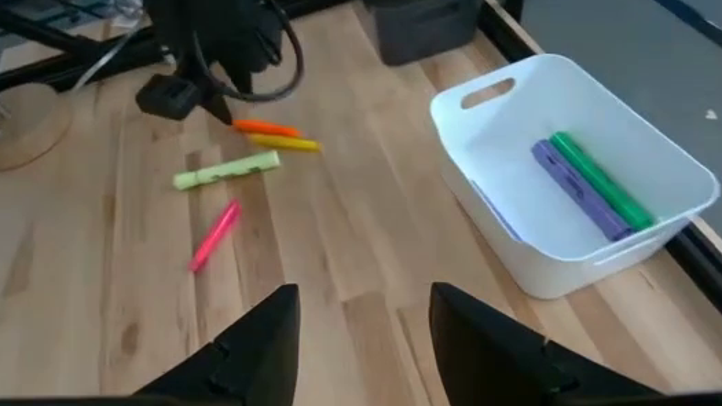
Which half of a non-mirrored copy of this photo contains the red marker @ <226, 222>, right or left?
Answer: left
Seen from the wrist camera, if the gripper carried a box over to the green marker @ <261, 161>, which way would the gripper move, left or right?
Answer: left
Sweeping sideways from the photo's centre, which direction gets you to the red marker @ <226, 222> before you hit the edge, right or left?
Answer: left
